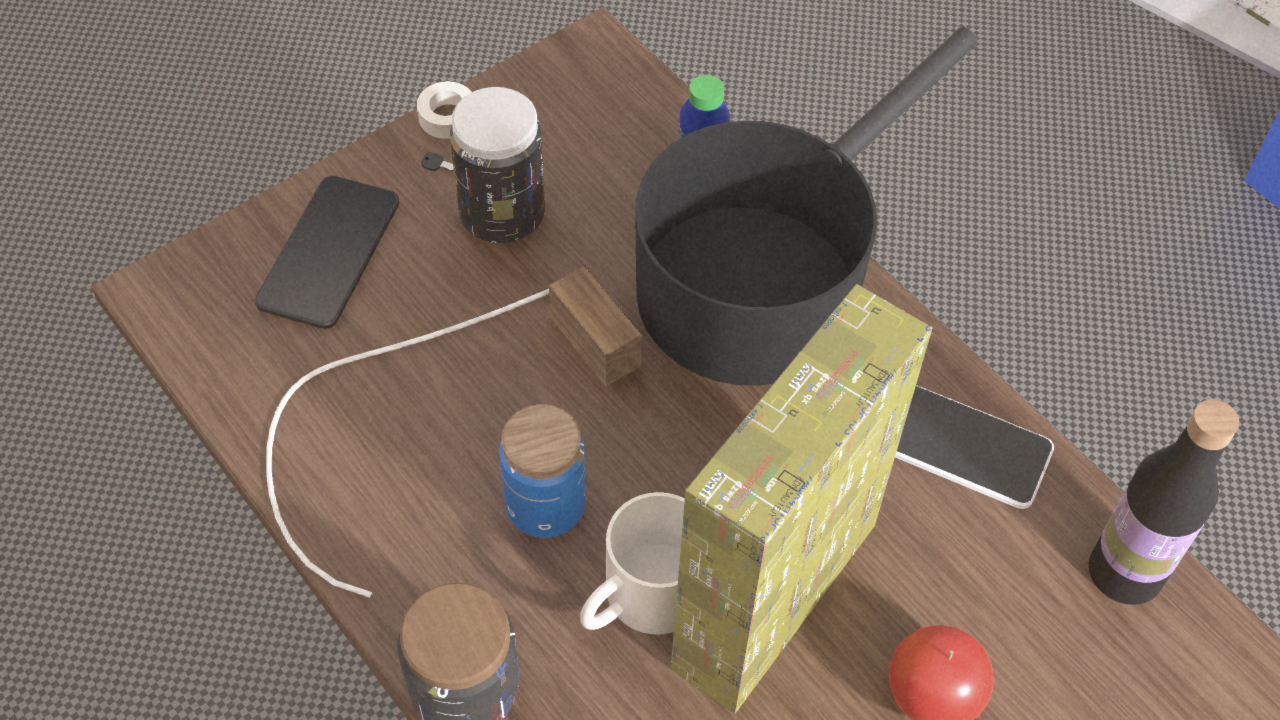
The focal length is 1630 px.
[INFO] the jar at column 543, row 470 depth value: 4 ft.
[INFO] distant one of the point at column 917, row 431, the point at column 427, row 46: The point at column 427, row 46.
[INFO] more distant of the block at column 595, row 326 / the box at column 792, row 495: The block.
